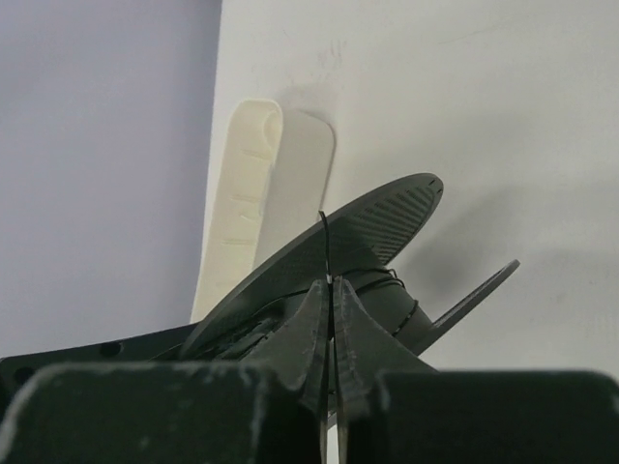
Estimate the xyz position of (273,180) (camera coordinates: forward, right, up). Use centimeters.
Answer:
(41.5, -3.7, 5.2)

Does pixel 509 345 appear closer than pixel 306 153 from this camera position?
Yes

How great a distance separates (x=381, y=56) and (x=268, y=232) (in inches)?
8.47

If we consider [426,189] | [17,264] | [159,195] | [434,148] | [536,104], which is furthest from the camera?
[159,195]

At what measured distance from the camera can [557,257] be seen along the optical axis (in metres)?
0.29

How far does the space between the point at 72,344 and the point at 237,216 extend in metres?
0.33

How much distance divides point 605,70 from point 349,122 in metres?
0.24

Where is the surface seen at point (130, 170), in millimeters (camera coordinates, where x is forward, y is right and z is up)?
(653, -276, 95)

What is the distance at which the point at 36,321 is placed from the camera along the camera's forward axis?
1.904ft

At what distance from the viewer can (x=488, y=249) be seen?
0.33 meters

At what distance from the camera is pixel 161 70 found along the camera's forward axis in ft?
2.22

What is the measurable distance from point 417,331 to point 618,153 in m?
0.19

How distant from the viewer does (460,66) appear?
1.169ft

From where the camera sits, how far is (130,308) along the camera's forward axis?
66.2 centimetres

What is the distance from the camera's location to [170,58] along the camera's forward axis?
68.5 centimetres

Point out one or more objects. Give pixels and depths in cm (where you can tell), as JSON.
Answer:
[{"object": "cable", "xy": [327, 254]}, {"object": "cream plastic tray", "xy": [253, 202]}, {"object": "spool", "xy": [362, 241], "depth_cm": 21.4}]

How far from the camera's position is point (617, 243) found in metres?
0.26

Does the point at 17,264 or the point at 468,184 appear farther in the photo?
the point at 17,264
